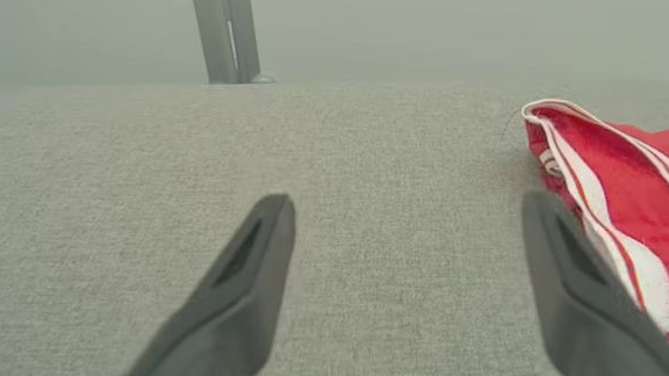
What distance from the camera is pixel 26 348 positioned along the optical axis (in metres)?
0.251

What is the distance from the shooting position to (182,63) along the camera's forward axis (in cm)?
77.3

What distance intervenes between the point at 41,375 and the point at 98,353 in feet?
0.071

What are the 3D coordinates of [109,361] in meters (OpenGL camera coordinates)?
(-0.091, -0.071, -0.244)

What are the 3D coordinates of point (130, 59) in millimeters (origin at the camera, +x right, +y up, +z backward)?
(-267, 170, -770)

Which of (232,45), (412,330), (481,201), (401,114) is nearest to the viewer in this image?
(412,330)

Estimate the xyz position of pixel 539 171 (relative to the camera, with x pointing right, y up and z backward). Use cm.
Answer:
(12.7, 1.0, -34.3)

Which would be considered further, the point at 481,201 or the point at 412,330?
the point at 481,201

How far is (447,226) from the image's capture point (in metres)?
0.303

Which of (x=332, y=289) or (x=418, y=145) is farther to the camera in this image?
(x=418, y=145)

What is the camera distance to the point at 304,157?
362 mm

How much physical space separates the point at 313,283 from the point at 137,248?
0.303 ft

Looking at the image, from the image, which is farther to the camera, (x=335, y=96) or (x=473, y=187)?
(x=335, y=96)

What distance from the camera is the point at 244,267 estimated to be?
3.67 inches

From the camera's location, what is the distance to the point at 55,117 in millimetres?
425

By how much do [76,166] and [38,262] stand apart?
0.087m

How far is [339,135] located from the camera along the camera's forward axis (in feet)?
1.260

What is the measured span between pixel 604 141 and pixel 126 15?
62.7 cm

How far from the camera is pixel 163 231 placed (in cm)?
30.8

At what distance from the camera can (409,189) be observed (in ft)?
1.085

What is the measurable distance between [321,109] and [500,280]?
0.661 ft

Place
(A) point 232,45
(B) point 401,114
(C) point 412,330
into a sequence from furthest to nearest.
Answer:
(A) point 232,45
(B) point 401,114
(C) point 412,330

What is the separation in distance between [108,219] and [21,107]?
18.5 centimetres
